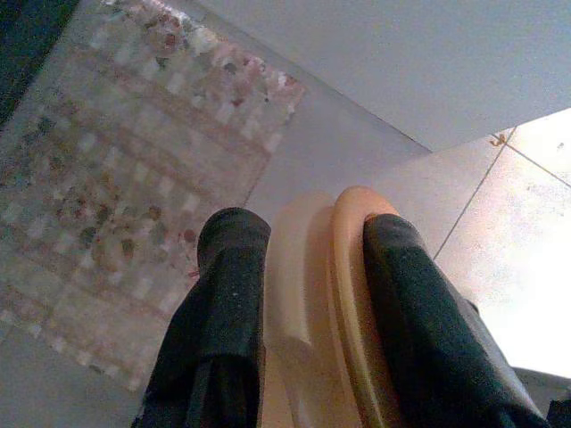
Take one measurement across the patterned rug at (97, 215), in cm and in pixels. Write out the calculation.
Physical size ≈ 64.3 cm
Opposite edges: (33, 333), (203, 26)
Size in the image = √((203 − 33)² + (333 − 26)²) = 351 px
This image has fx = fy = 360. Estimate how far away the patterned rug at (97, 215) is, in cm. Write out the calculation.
Distance from the camera = focal length × physical size ÷ size in the image = 360 × 64.3 ÷ 351 = 65.9 cm
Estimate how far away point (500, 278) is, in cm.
69.0
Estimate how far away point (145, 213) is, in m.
0.660
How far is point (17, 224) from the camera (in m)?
0.654
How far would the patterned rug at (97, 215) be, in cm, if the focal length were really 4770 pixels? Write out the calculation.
Distance from the camera = focal length × physical size ÷ size in the image = 4770 × 64.3 ÷ 351 = 873.8 cm
